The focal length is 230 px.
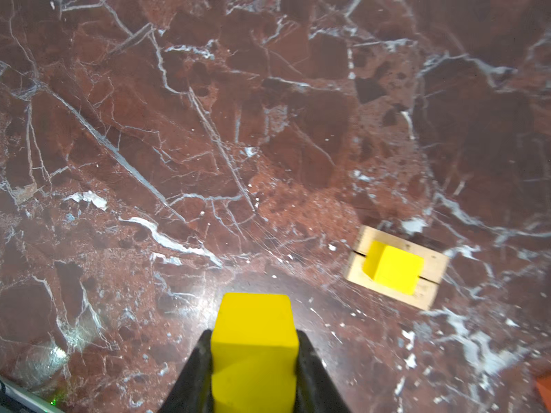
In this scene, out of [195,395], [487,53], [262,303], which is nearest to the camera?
[195,395]

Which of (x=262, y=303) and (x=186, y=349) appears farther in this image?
(x=186, y=349)

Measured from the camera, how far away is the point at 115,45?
24.3 centimetres

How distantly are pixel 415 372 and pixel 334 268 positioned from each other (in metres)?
0.121

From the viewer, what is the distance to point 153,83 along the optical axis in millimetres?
243

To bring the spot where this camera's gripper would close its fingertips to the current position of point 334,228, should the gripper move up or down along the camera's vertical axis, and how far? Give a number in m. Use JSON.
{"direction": "up", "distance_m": 0.030}

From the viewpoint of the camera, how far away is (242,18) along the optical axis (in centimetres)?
24.1

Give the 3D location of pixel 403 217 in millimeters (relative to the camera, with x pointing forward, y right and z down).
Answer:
(241, 122, 10)

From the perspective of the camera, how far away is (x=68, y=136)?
0.803ft

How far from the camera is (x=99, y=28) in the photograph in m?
0.243

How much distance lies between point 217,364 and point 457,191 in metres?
0.258

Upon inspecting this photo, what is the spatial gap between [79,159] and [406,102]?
1.160ft

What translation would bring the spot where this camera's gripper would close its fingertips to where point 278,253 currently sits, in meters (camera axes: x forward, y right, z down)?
(0.150, 0.013, -0.005)

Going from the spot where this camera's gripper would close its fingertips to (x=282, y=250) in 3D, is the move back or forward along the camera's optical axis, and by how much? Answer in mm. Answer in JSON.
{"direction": "forward", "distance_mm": 149}

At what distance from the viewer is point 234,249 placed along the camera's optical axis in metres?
0.243

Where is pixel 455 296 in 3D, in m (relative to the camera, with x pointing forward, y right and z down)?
(0.241, 0.169, 0.080)

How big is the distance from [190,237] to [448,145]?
269 millimetres

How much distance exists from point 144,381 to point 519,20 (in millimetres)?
502

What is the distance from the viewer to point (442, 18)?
0.782ft

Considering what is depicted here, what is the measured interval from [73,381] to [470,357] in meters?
0.427

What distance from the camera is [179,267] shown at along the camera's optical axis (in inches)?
9.62

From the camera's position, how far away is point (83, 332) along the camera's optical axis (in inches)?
9.73

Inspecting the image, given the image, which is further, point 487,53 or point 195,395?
point 487,53

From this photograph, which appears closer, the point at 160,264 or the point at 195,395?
the point at 195,395

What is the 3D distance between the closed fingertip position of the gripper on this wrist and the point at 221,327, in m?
0.017

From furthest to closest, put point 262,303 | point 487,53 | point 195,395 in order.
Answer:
1. point 487,53
2. point 262,303
3. point 195,395

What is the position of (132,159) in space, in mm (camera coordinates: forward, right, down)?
(244, -160, -49)
